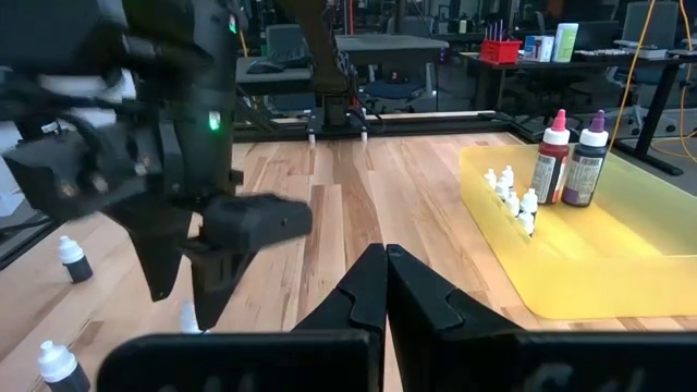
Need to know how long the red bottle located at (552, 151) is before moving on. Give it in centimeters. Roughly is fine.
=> Somewhere around 12 cm.
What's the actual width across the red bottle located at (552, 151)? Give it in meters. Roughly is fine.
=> That'd be about 0.04 m.
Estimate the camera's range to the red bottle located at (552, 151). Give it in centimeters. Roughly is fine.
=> Roughly 44 cm from the viewpoint.
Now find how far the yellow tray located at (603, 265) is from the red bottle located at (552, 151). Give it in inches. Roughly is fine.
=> That's roughly 8 in.
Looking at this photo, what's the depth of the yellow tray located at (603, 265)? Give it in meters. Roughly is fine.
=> Roughly 0.26 m from the viewpoint.
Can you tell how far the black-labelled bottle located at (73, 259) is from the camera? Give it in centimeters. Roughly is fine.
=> Estimated at 32 cm.
